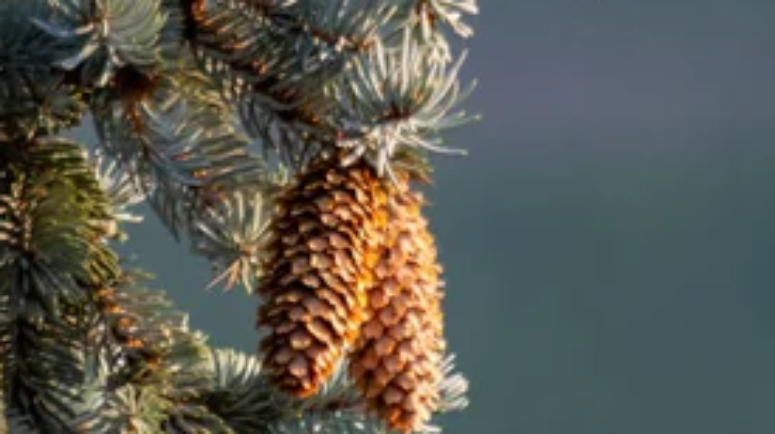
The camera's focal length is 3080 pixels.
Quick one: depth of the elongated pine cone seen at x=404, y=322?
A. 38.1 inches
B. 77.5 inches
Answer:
A
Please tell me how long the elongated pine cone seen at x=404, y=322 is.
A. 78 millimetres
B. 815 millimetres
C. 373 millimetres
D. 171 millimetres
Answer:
A
